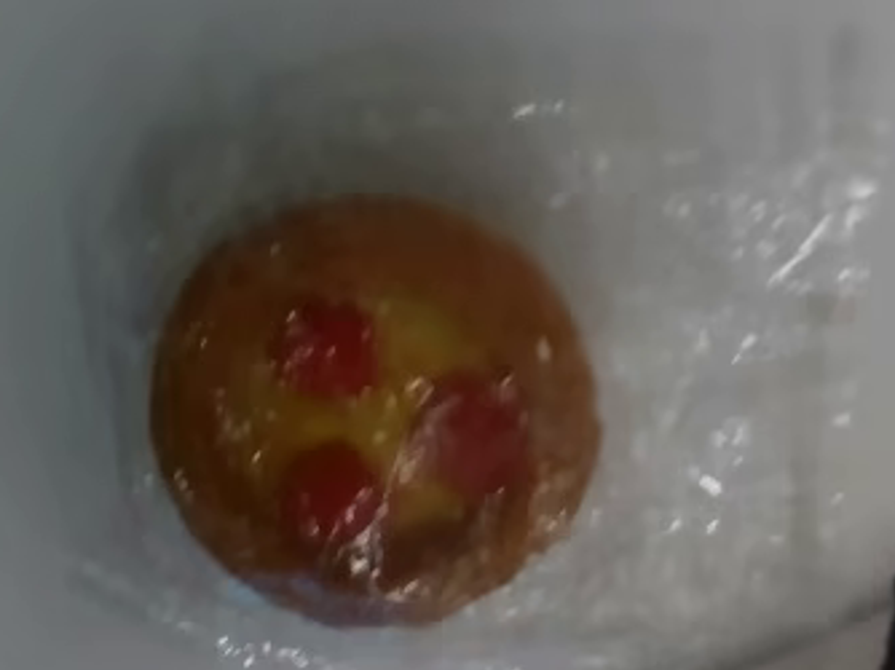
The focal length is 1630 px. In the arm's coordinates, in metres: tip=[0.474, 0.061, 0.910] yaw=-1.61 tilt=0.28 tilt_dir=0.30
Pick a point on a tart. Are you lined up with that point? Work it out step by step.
Tart: at (376, 406)
Going straight down, the gripper lands at: (302, 220)
Offset right in the picture: about 0.013 m
Offset up in the picture: about -0.029 m
Picture right, in the arm's axes = (cos(yaw), sin(yaw)) = (cos(-1.61), sin(-1.61)) = (-0.039, -0.999)
Picture up, in the arm's axes = (-sin(yaw), cos(yaw)) = (0.999, -0.039)
Move = offset right * picture right + offset up * picture up = 0.013 * (-0.039, -0.999) + (-0.029) * (0.999, -0.039) = (-0.029, -0.012) m
Goal = tip + move = (0.474, 0.061) + (-0.029, -0.012) = (0.445, 0.049) m
Length of the move = sqrt((-0.029)^2 + (-0.012)^2) = 0.031 m
Lined up (within 0.02 m)? 0.031 >= 0.02, so no
